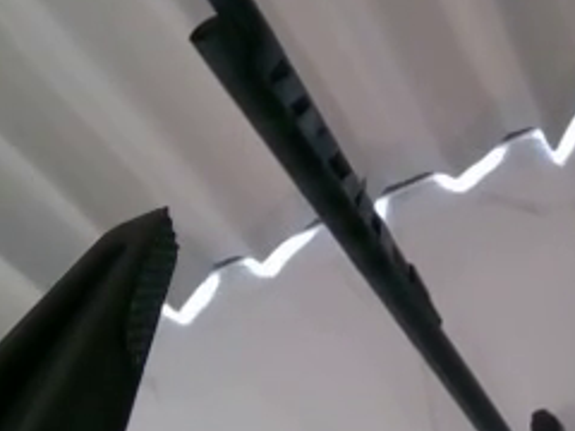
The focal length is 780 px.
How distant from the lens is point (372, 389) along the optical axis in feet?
3.817

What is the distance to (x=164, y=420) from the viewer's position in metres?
1.350

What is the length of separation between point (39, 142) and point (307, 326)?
0.513 m

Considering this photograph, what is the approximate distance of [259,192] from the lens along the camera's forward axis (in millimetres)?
1392

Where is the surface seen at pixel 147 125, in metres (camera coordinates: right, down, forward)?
(-0.214, -0.138, 1.283)

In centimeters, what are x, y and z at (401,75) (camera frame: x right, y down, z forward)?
(18.5, -22.3, 125.2)

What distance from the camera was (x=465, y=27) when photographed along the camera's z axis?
121.7 cm

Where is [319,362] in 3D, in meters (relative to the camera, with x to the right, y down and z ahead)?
(0.054, 0.240, 1.258)

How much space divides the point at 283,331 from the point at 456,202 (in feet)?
1.235

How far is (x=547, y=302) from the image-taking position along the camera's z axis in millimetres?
1107

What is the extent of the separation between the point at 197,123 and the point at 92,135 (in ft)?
0.531

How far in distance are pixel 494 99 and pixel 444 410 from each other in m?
0.552

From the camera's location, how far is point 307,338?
1.311 m

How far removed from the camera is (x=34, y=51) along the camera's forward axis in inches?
46.50

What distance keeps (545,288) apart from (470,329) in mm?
128

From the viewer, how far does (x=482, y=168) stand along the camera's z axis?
4.517 ft

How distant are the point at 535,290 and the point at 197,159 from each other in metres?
0.591

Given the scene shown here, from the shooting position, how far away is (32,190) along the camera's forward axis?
1337 mm
